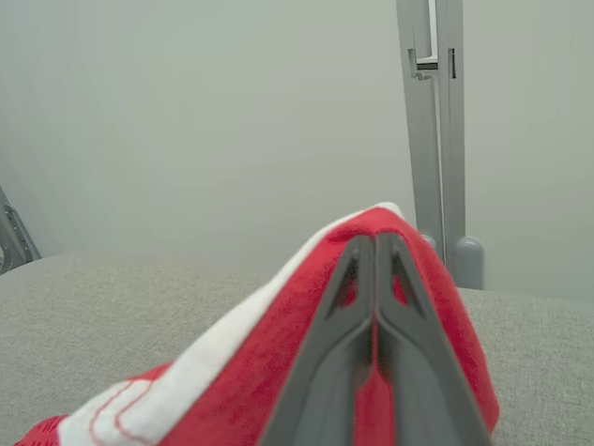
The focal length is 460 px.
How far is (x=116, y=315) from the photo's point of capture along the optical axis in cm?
41.6

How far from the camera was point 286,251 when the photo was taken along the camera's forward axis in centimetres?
80.9

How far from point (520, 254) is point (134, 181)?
0.69 m

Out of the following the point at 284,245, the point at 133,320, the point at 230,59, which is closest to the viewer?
the point at 133,320

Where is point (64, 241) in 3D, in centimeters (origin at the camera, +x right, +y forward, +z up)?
(-52.2, 112.0, -4.2)

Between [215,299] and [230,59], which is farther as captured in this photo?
[230,59]

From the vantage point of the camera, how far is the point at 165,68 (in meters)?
0.74

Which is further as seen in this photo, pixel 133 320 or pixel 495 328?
pixel 133 320

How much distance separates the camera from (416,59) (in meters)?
0.55

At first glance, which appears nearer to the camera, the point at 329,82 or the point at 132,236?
the point at 329,82

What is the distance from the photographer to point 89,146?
91.2 centimetres

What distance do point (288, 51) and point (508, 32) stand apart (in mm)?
284

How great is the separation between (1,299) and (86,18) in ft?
1.57

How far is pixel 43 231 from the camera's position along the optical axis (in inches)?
44.83

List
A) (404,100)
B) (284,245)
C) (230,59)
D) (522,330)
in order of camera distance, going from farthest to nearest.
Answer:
(284,245) → (230,59) → (404,100) → (522,330)

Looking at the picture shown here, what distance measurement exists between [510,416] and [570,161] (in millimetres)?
393

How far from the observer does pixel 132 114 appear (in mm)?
816

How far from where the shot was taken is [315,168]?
70.0cm

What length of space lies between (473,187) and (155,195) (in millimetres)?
577

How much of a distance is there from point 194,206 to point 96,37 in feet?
1.02

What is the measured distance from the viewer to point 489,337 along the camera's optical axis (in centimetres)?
30.8

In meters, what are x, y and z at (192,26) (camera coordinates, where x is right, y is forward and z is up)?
(-0.148, 0.678, 0.281)

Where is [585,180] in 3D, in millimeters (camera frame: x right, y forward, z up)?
(350, 522, 51)
